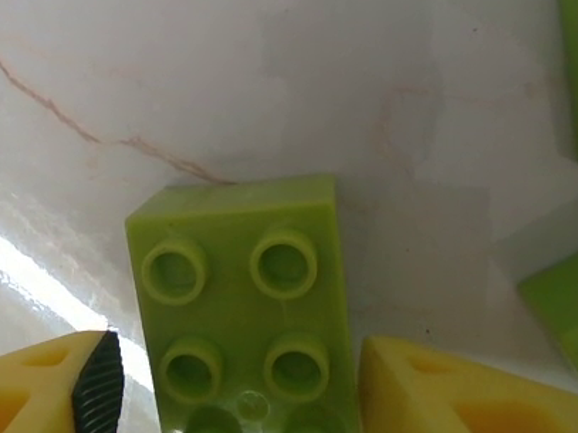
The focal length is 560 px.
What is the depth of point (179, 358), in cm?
8.6
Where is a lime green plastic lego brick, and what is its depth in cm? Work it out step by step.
Pixel: (237, 267)
Endpoints: (150, 355), (348, 333)
Apparent span = sqrt((348 - 150)**2 + (355 - 333)**2) = 199 px
Real span ~ 3.1 cm
Depth = focal length * real span / apparent span = 560 * 3.1 / 199 = 8.7 cm
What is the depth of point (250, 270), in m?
0.079
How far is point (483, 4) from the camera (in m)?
0.087
